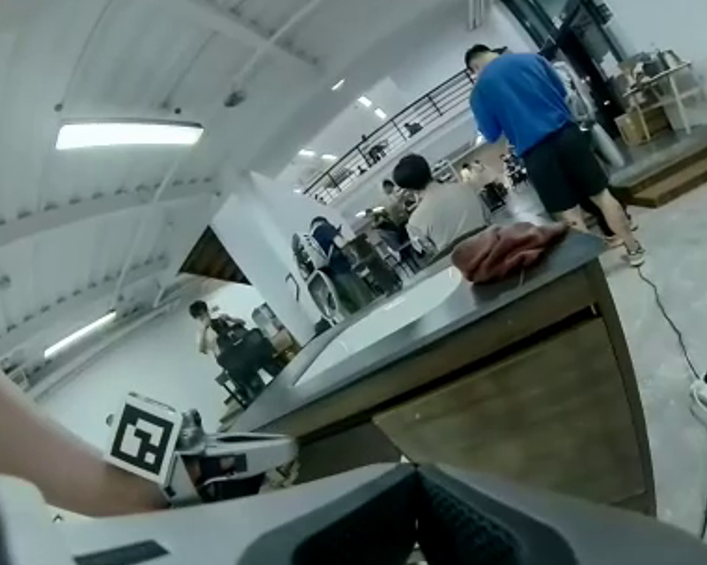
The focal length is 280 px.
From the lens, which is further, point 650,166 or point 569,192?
point 650,166

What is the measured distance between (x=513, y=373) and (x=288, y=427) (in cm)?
41.1

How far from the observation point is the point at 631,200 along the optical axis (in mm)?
1817

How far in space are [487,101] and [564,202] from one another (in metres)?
0.70

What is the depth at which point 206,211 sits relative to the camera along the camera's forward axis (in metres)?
3.89

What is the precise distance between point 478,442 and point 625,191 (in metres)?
2.97

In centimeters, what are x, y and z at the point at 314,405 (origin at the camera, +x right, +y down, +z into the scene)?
(-7.1, 20.1, 44.5)

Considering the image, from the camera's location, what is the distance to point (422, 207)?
1.69 metres

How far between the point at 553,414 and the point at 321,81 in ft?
11.85

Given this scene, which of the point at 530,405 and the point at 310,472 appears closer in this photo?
the point at 530,405

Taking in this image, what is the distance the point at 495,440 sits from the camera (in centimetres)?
35.6

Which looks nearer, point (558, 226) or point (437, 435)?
point (558, 226)

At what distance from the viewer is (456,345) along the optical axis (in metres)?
0.33

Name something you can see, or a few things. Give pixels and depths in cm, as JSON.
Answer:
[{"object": "door", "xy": [528, 413], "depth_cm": 32.1}]

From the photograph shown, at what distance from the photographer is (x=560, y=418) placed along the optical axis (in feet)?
1.00

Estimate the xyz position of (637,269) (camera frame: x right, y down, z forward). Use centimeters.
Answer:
(161.4, -14.3, 112.9)

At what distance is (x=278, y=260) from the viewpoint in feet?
14.01

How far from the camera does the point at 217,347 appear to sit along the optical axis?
2809mm
